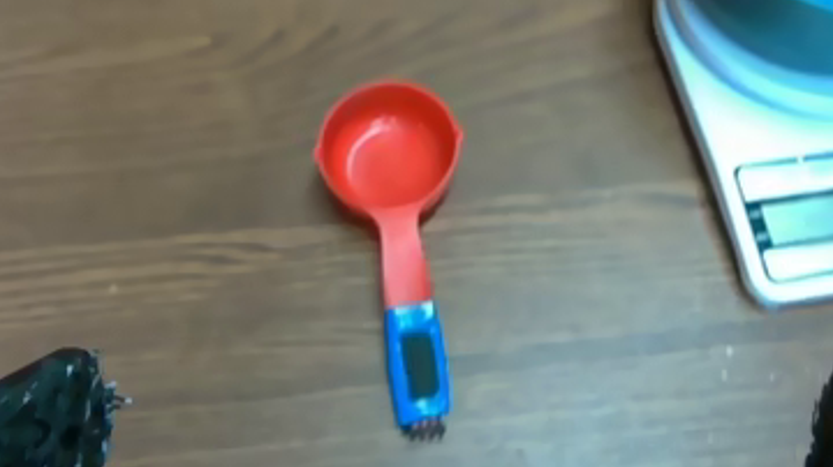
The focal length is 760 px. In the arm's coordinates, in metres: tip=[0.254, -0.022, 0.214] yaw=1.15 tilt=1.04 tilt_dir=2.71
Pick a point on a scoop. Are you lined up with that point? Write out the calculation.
Scoop: at (392, 153)
Going straight down, the gripper lands: below the image
Offset right in the image ≈ -0.036 m
Offset up in the image ≈ 0.166 m
Image right, in the arm's axes = (cos(yaw), sin(yaw)) = (cos(1.15), sin(1.15)) = (0.408, 0.913)
Image up, in the arm's axes = (-sin(yaw), cos(yaw)) = (-0.913, 0.408)
Move = offset right · image right + offset up · image up = -0.036 · (0.408, 0.913) + 0.166 · (-0.913, 0.408) = (-0.166, 0.035) m
Goal = tip + move = (0.254, -0.022) + (-0.166, 0.035) = (0.088, 0.013) m
Distance to move = √((-0.166)² + 0.035²) = 0.170 m
Lined up (within 0.02 m)? 0.170 ≥ 0.02, so no
